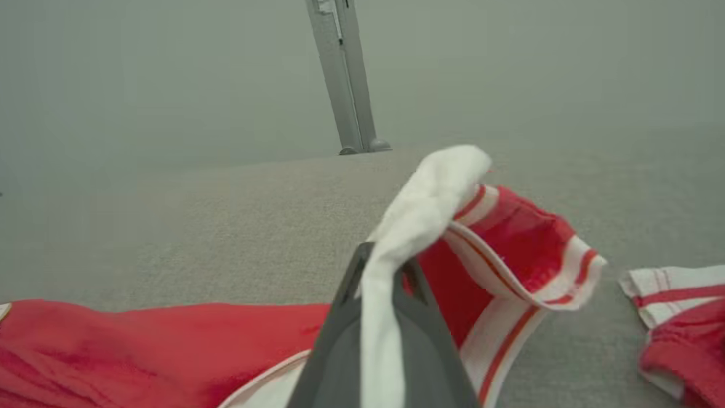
Give me the direct distance from the point at (255, 161) to the point at (677, 77).
A) 37.0 cm
B) 157.3 cm
C) 18.0 cm
D) 76.3 cm
D)
In three-dimensional space, how far apart are the point at (151, 73) and the point at (113, 322)?
A) 32.7 cm
B) 64.2 cm
B)
How far from the camera would you say the point at (113, 322) is?
A) 91.2 cm
B) 42.2 cm
C) 9.0 cm
D) 19.5 cm
D)
